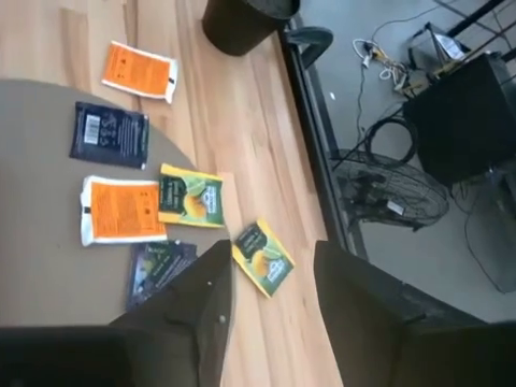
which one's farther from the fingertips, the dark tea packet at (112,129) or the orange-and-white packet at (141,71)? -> The orange-and-white packet
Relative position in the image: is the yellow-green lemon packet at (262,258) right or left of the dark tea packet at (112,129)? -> Right
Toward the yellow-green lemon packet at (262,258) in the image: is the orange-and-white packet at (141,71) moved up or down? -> Down
